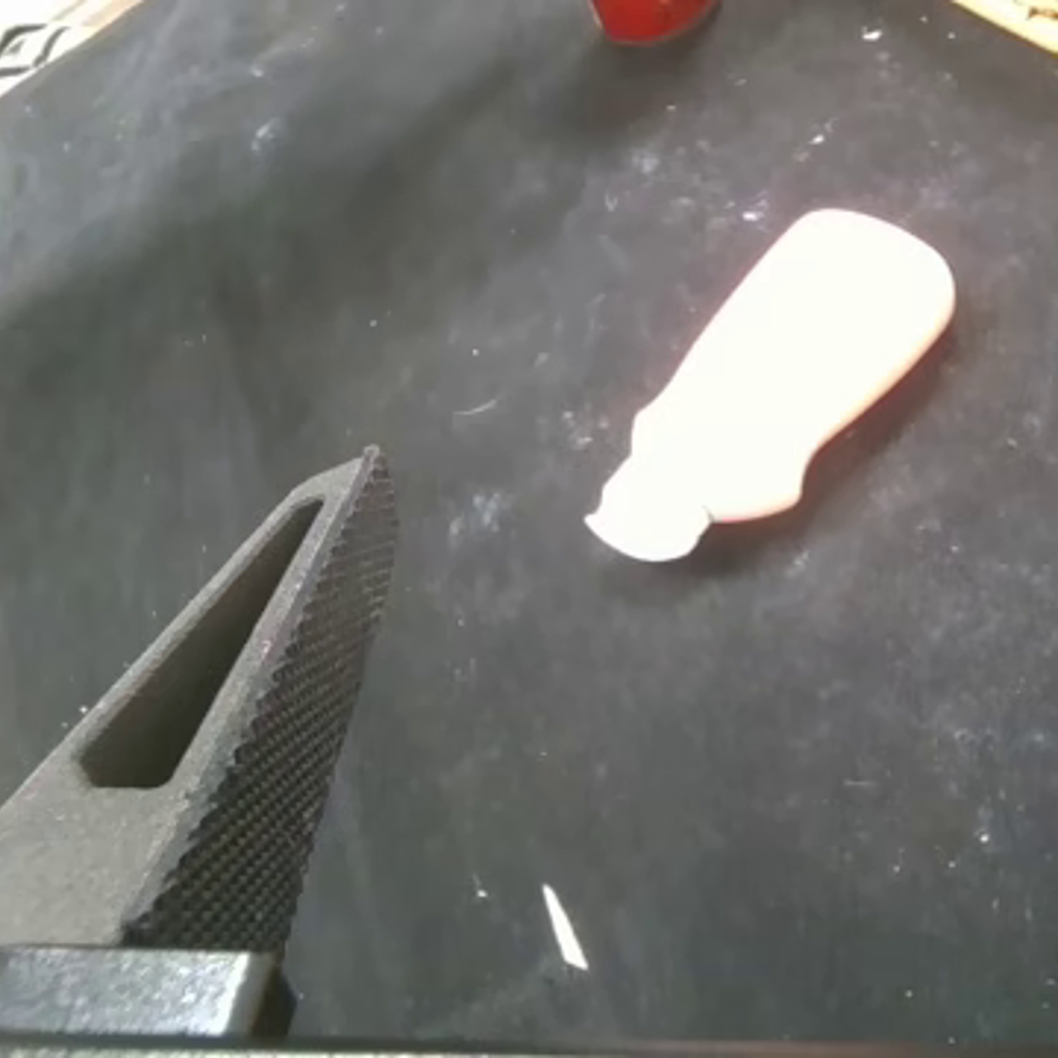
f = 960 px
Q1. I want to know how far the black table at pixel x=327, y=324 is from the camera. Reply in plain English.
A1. That's 15.0in.

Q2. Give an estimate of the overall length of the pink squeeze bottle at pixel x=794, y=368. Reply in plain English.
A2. It comes to about 4.7in.

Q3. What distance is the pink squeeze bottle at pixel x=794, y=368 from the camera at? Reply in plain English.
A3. I'd say 10.2in.

